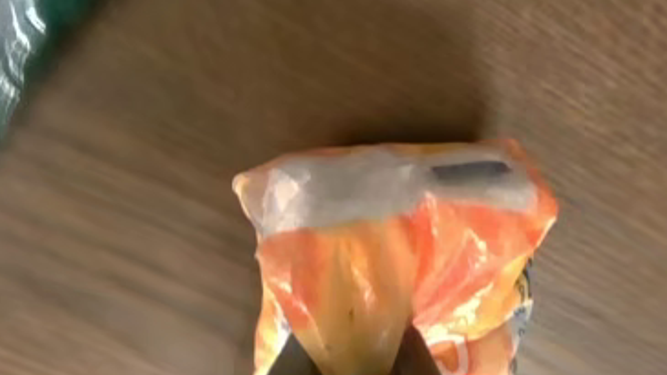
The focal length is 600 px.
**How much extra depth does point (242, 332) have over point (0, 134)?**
Estimated 20 mm.

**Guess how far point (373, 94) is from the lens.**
Close to 109 mm.

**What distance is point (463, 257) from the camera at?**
It's roughly 98 mm from the lens.

